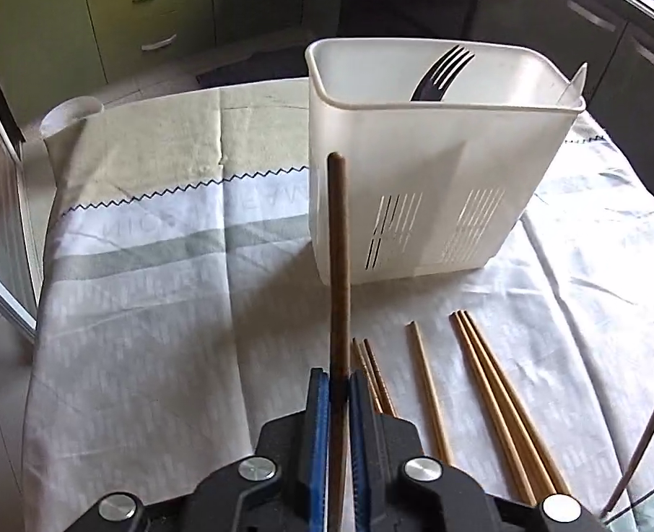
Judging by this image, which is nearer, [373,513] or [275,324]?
[373,513]

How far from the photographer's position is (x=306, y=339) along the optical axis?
0.29 m

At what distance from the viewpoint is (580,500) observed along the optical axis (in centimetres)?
23.1

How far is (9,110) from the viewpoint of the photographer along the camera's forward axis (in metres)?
1.30

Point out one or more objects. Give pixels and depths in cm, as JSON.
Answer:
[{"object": "white bin", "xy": [433, 177], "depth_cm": 22.9}, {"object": "tablecloth", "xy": [195, 263], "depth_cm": 32.1}]

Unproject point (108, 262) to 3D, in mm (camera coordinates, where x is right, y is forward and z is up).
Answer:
(-170, 317, 3)

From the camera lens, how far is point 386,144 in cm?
20.2

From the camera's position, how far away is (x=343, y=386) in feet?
0.40

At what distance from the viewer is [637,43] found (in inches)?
26.17

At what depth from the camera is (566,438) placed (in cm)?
25.7

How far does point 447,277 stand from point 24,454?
333 millimetres

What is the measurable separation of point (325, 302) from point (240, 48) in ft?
5.73

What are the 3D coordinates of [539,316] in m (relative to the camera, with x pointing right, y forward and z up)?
(0.160, 0.307, -0.038)

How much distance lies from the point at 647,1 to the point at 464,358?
3.201ft

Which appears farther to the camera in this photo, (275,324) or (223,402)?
(275,324)

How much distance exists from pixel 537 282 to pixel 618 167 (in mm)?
225

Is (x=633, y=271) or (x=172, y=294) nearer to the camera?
(x=172, y=294)

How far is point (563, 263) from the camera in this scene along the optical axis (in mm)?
338
